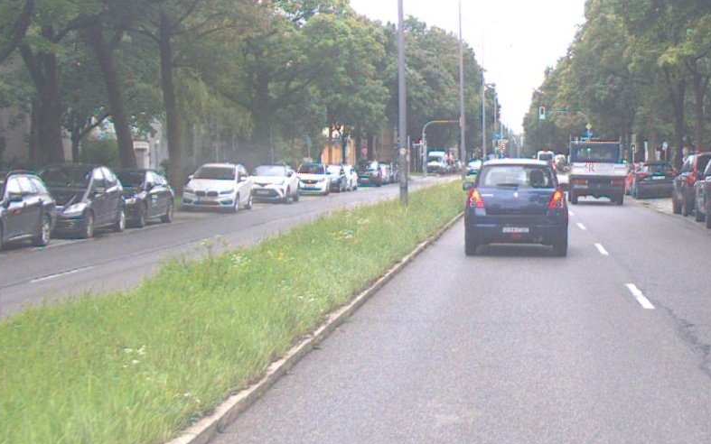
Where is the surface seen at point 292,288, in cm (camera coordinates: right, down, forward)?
(-53, 54, 1275)

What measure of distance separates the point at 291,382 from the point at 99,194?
81.7 ft

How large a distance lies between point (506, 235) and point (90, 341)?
1352 centimetres

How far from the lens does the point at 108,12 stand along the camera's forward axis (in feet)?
137

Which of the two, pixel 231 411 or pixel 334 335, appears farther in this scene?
pixel 334 335

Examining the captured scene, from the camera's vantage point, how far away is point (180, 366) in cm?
846

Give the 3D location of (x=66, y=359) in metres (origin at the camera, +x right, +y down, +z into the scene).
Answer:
(-1.69, 0.77, 8.94)

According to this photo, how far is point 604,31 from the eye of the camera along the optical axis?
74184 mm

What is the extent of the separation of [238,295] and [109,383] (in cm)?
498

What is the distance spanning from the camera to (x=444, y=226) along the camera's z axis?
30.8 meters

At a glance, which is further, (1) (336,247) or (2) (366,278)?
(1) (336,247)

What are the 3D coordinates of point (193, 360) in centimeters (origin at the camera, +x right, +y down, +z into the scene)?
(-94, 77, 884)

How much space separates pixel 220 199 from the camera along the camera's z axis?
164 feet

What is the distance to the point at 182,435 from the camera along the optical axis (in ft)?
25.3

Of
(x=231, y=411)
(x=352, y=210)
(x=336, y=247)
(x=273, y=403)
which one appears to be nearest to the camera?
(x=231, y=411)

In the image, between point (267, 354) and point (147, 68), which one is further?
point (147, 68)

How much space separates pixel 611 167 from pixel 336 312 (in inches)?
1504

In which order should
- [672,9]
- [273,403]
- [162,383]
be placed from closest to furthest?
[162,383] → [273,403] → [672,9]

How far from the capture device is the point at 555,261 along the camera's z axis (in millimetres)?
22409

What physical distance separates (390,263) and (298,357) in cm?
824

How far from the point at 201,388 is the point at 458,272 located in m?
11.6

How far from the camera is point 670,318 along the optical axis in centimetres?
1432

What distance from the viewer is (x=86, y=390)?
7.49m
